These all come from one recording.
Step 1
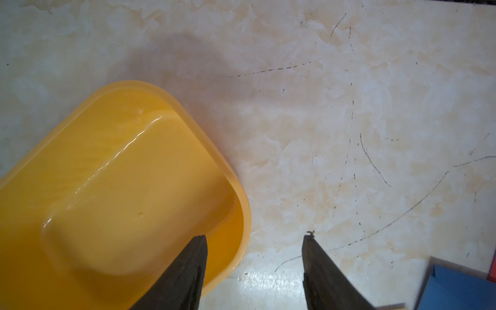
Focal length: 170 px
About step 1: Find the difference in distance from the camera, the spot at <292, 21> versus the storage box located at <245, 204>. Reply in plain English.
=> Estimated 5.4 centimetres.
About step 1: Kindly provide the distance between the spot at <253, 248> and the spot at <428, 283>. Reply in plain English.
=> Approximately 19.1 centimetres.
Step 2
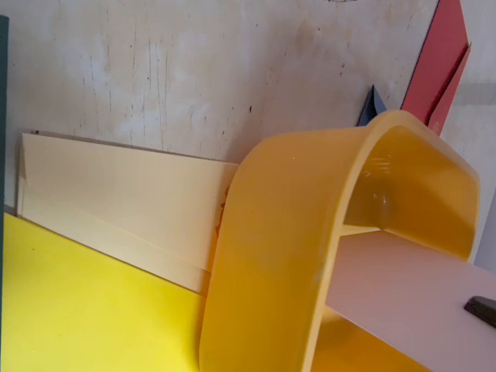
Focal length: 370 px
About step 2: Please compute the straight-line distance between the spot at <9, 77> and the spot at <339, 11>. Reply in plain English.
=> About 21.1 centimetres apart.
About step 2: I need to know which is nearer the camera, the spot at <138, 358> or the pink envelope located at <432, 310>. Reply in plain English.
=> The closer one is the spot at <138, 358>.
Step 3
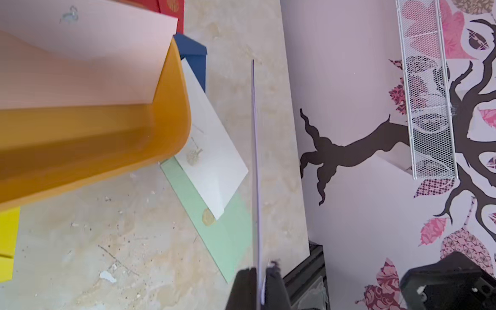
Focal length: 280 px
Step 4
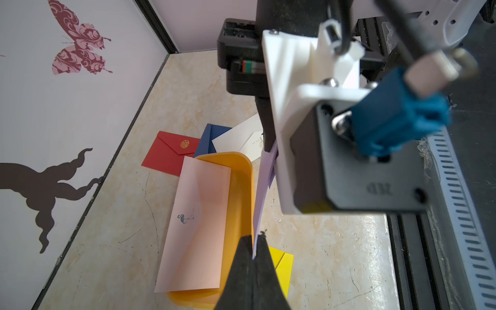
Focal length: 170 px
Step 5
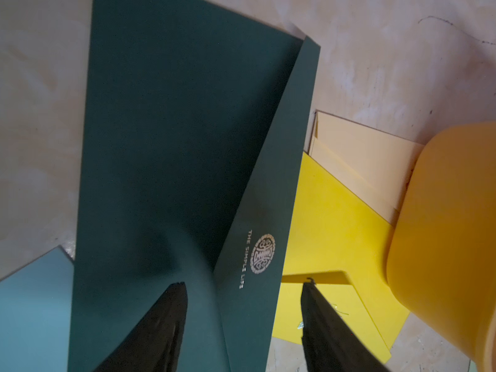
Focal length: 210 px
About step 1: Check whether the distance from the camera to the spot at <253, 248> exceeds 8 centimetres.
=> Yes.
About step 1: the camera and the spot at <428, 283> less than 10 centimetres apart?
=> No.
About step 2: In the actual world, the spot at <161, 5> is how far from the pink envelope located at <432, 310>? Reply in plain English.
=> It comes to 19.9 centimetres.
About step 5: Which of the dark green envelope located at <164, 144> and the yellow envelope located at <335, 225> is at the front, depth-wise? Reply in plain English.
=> It's the dark green envelope.
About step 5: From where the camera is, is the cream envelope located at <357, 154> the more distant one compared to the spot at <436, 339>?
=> No.
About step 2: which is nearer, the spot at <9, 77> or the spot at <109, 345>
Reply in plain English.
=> The spot at <9, 77>, it seems.
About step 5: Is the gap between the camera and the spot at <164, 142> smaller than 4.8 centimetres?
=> No.
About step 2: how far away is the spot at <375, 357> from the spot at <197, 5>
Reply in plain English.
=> Estimated: 28.0 centimetres.
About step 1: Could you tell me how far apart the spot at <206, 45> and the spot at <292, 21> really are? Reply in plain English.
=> Looks like 9.3 centimetres.
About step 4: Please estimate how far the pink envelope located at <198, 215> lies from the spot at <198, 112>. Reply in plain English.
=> The distance is about 31.7 centimetres.
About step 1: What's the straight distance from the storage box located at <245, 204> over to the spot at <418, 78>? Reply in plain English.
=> I get 21.5 centimetres.
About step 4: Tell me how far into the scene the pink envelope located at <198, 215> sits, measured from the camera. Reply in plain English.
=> Its depth is about 33.2 centimetres.
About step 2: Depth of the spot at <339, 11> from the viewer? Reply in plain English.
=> Its depth is about 26.1 centimetres.
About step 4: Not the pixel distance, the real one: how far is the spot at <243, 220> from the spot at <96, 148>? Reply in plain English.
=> My estimate is 49.7 centimetres.
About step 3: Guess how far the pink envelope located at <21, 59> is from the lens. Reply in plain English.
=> 22.8 centimetres.
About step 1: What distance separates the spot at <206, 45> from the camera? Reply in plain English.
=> The spot at <206, 45> sits about 18.4 centimetres away.
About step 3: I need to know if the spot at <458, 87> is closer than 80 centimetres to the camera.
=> Yes.
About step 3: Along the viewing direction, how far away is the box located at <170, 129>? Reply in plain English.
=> Approximately 36.0 centimetres.
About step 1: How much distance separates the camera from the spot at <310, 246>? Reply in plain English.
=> I'd say 8.4 centimetres.
